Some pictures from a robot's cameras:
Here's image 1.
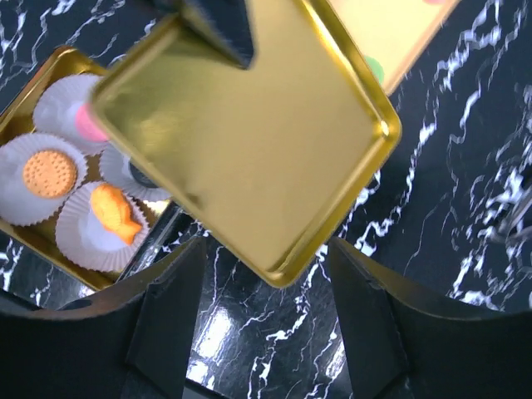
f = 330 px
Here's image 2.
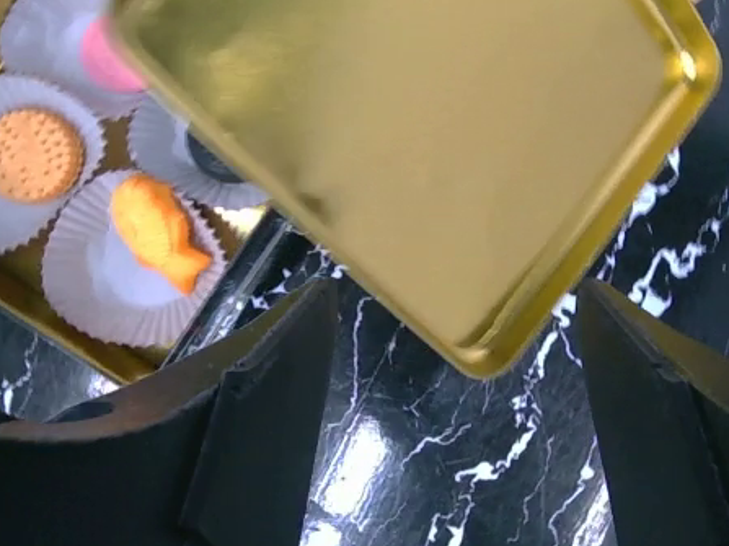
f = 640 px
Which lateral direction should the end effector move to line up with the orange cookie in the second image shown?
left
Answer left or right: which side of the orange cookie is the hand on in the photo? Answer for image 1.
right
